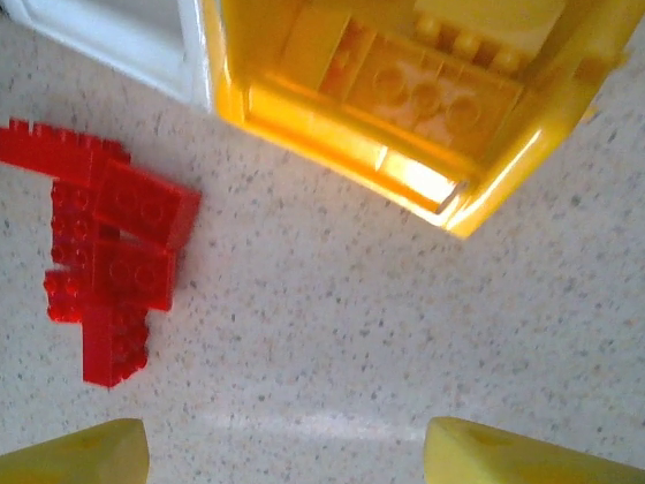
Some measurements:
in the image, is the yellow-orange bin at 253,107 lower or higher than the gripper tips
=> Higher
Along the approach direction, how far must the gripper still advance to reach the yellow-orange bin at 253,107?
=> 127 mm
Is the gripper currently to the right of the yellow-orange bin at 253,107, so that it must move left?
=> Yes
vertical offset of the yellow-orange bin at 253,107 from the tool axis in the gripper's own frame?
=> Up by 51 mm
